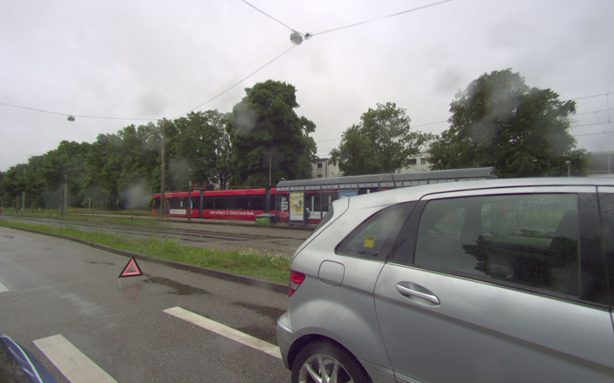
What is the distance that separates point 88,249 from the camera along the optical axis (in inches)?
438

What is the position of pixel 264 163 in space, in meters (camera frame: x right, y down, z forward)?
(-5.82, -3.76, 46.36)

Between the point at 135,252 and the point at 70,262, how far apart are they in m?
1.52

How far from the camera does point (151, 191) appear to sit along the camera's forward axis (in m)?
59.1

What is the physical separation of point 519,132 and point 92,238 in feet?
146

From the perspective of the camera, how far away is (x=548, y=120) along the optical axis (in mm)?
40297

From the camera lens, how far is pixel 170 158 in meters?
60.6

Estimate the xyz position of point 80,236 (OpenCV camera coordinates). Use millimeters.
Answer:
(-9454, 1814, 14002)

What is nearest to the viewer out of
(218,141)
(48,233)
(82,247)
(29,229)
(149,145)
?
(82,247)

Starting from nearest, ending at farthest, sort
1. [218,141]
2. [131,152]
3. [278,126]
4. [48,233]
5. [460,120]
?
[48,233] < [278,126] < [460,120] < [218,141] < [131,152]

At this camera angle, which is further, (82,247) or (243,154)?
(243,154)

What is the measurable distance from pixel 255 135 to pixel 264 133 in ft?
3.99

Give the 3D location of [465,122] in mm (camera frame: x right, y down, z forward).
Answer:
(21985, -9328, 47901)

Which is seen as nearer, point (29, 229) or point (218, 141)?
point (29, 229)

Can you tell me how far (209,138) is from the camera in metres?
53.4

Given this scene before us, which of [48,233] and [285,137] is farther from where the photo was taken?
[285,137]

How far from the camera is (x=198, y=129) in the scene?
56834mm

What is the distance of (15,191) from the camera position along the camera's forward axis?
57908 mm

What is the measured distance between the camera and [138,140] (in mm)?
73997

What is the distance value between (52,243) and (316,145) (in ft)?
223

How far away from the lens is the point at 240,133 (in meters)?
46.0

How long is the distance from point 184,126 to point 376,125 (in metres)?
35.7

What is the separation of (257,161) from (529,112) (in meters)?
32.7
